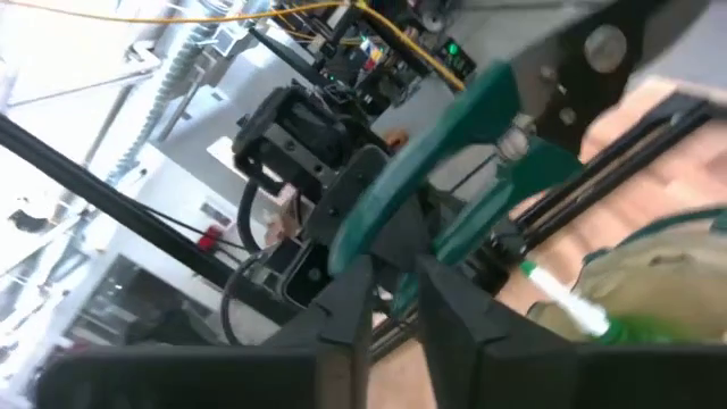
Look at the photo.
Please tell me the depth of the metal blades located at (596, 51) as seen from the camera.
0.12 meters from the camera.
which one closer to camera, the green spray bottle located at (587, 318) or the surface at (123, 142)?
I'd say the green spray bottle located at (587, 318).
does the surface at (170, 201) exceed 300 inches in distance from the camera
no
